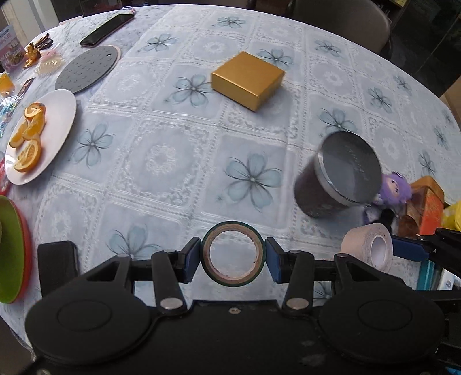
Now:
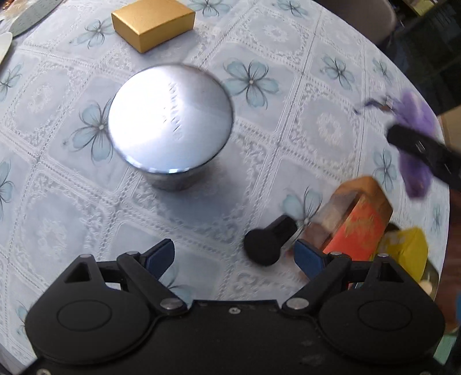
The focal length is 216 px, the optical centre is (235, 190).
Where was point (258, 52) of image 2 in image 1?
[332, 99]
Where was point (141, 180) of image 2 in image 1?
[302, 215]
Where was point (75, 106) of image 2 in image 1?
[216, 163]
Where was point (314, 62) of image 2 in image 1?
[365, 97]
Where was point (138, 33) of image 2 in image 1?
[256, 94]
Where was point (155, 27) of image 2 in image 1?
[266, 89]
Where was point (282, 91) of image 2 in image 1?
[359, 129]
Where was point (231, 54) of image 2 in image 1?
[318, 105]
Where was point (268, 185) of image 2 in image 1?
hidden
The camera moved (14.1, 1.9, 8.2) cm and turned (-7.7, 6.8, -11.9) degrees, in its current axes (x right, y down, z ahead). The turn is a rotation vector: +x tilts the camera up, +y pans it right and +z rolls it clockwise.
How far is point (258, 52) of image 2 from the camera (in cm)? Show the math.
Same point in image 1: (332, 99)
Lens distortion: too large to triangulate
Depth: about 26.1 cm
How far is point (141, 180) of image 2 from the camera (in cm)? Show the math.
Same point in image 1: (302, 215)
Lens distortion: too large to triangulate
Depth: about 19.6 cm
